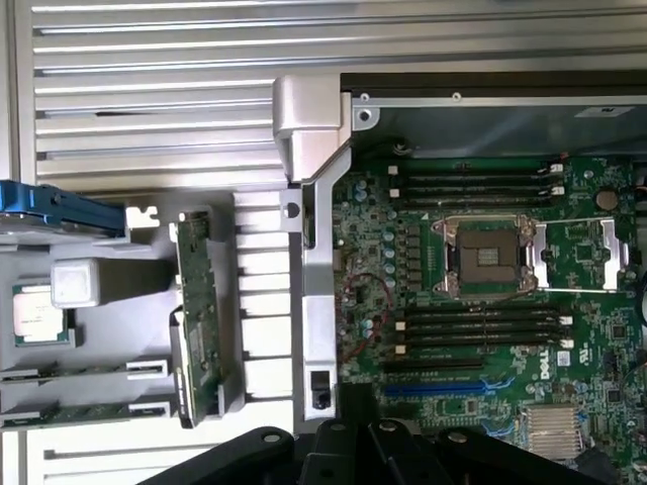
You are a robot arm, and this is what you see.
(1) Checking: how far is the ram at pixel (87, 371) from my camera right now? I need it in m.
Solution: 0.352m.
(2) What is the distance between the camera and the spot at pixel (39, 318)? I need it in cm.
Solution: 34.9cm.
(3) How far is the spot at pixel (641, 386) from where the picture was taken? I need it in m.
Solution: 0.362m.
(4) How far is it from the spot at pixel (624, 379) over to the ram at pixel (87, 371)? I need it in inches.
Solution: 19.0in.
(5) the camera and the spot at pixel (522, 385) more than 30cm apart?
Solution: Yes.
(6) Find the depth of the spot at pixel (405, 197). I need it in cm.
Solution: 36.1cm.
